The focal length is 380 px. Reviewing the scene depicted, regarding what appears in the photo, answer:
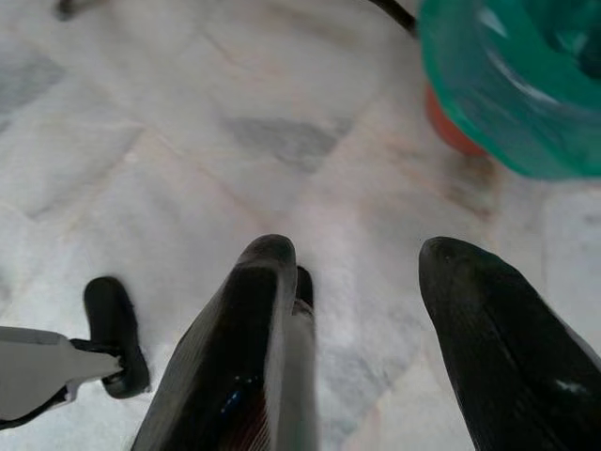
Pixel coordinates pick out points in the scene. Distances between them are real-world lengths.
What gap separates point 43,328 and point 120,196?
25.3 centimetres

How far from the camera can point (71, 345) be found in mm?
447

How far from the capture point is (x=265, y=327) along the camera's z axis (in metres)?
0.061

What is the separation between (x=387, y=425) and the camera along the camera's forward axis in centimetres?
60.7

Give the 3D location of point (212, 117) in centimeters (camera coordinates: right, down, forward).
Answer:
(-15.2, -18.0, 65.3)

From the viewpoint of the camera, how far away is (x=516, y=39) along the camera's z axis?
0.378 meters

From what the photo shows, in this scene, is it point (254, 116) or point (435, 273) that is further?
point (254, 116)

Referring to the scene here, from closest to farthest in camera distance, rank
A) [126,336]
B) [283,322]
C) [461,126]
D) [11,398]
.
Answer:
[283,322] < [11,398] < [461,126] < [126,336]

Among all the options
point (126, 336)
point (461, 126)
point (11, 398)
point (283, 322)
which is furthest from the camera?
point (126, 336)

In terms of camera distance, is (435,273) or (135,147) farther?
(135,147)

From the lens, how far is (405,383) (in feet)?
2.006

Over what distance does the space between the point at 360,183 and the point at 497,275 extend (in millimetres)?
582

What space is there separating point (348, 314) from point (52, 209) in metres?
0.536

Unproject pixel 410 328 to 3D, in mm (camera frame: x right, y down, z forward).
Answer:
(181, 175, 620)

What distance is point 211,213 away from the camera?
63.9 centimetres

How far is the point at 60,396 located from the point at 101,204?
337 mm

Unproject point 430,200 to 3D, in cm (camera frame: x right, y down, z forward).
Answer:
(22.0, -3.6, 63.8)

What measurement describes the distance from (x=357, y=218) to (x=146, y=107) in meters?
0.414

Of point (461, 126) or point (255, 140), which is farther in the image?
point (255, 140)

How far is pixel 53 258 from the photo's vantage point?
0.641m

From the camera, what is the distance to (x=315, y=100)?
2.155 feet

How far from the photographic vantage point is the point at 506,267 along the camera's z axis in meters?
0.075

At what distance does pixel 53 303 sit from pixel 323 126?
548mm
